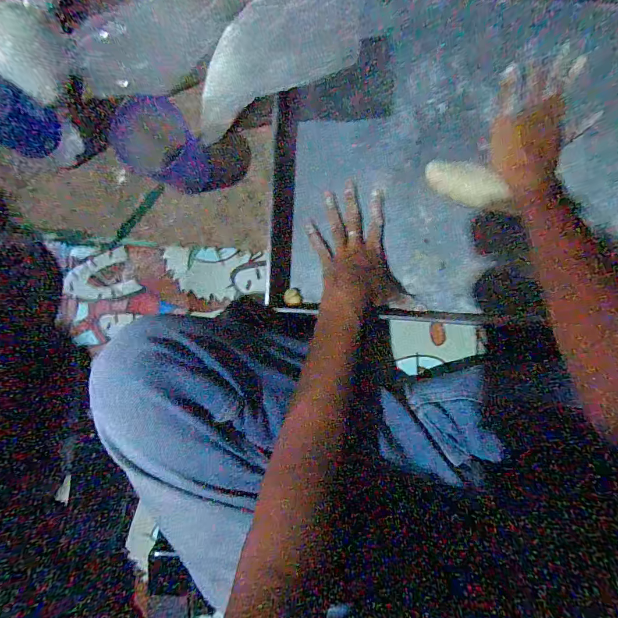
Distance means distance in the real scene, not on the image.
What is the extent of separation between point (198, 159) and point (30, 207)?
21.4cm

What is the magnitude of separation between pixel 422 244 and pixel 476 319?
11.9 cm

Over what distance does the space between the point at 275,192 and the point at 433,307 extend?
0.253m

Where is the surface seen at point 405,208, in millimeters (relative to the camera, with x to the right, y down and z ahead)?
(124, -129, 433)

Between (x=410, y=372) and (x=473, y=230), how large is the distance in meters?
0.196

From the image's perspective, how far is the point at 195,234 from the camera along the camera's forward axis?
438 millimetres

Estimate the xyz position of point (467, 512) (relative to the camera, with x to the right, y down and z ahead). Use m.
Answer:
(0.145, 0.186, 0.307)

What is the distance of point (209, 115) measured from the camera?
419 mm

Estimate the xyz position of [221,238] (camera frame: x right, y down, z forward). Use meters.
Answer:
(-0.114, -0.091, 0.438)

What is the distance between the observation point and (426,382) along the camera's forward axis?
38.0 cm

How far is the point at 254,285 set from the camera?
437 mm

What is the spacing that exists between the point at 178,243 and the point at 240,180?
11.5cm

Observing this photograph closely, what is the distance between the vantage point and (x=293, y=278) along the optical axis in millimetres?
437

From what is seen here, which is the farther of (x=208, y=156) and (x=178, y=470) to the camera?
(x=208, y=156)

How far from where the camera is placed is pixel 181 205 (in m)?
0.440

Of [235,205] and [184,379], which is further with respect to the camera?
[235,205]

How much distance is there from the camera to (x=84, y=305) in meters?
0.438

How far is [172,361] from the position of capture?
0.884 feet

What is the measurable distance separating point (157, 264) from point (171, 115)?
18.7 cm

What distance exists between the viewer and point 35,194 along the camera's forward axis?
1.371 feet

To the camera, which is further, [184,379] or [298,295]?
[298,295]
